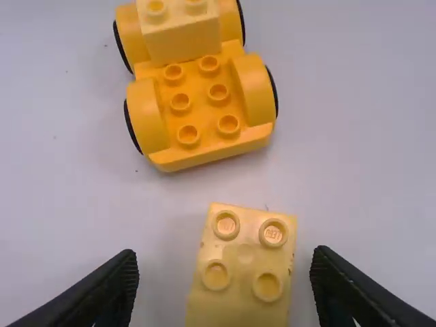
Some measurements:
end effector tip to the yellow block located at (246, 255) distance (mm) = 10
